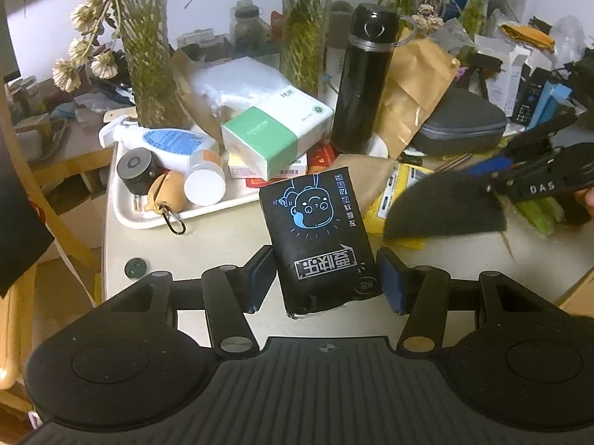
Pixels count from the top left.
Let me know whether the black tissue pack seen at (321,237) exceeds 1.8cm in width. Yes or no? Yes
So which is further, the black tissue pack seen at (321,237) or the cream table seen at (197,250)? cream table
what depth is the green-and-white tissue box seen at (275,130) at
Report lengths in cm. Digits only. 38.3
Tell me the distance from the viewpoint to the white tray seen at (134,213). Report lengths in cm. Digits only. 35.6
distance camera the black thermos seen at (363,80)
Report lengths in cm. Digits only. 39.0
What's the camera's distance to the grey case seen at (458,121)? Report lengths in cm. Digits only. 47.1
